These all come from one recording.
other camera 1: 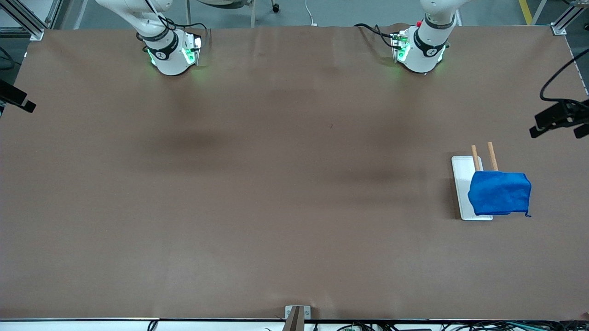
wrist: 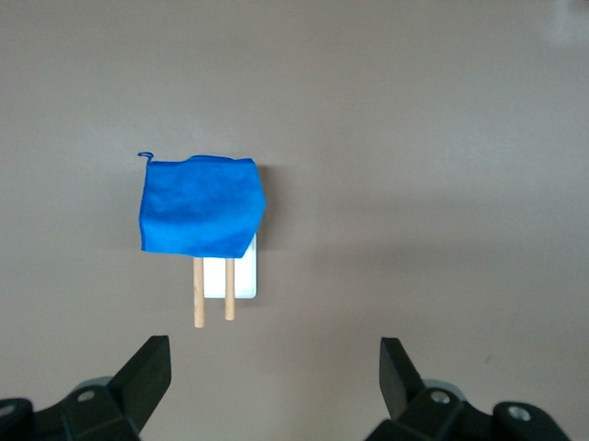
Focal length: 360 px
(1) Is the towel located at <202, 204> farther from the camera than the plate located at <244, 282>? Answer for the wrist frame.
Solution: No
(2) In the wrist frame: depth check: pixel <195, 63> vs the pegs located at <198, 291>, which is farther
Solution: Pixel <195, 63>
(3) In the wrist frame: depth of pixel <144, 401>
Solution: 128 millimeters
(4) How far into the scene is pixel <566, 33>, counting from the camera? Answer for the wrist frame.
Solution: 611 millimeters
